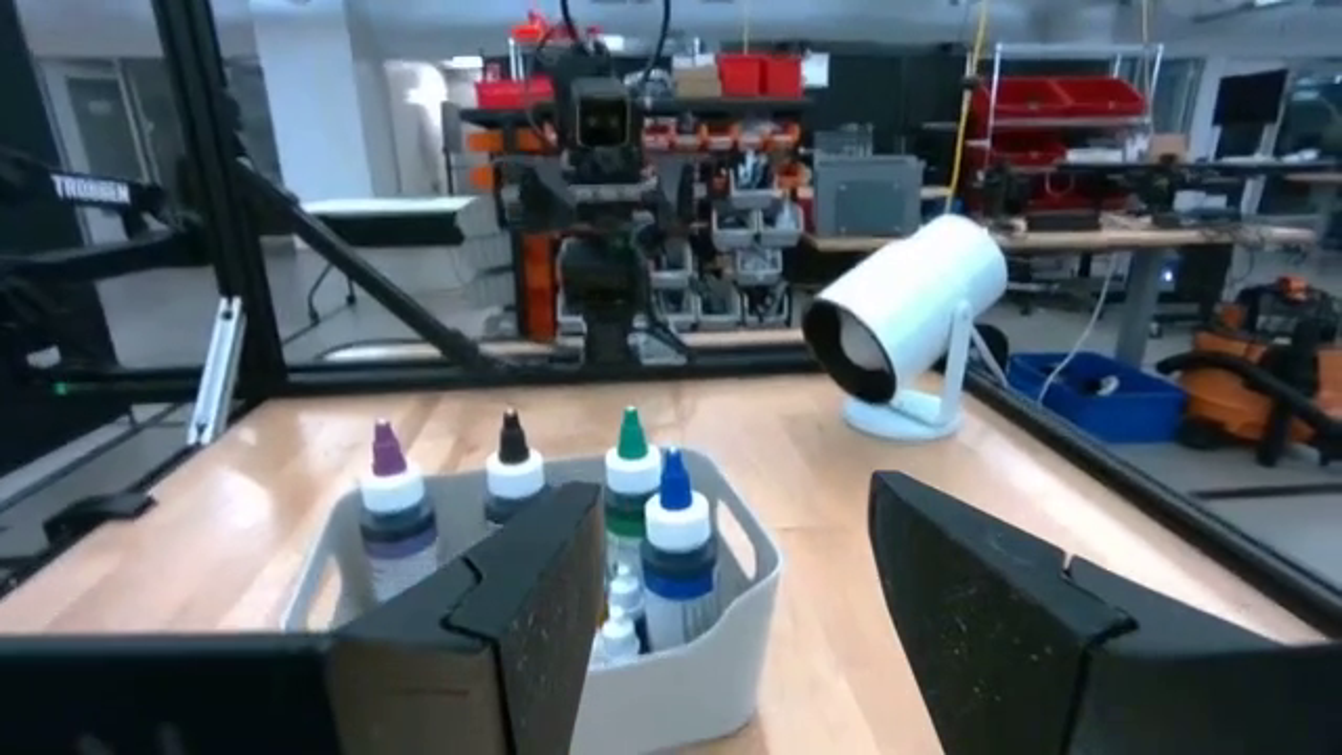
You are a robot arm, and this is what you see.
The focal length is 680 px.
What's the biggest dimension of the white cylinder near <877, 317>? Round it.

17 centimetres

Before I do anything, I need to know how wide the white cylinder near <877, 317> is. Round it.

10 centimetres

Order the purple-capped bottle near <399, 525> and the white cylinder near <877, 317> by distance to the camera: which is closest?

The purple-capped bottle

